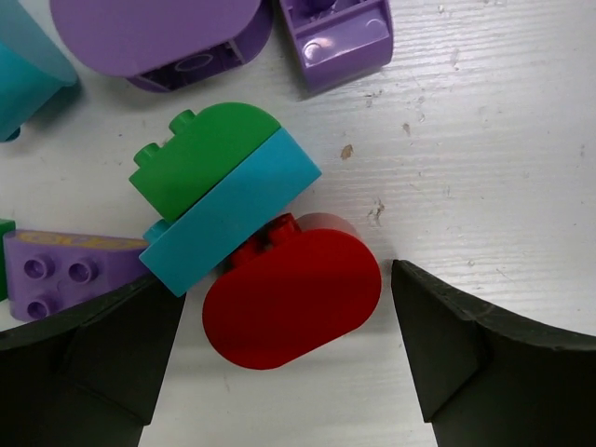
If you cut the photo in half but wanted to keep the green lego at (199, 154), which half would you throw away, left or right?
right

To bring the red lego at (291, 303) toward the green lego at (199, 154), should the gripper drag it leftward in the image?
yes

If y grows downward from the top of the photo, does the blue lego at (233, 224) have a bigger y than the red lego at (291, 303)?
no

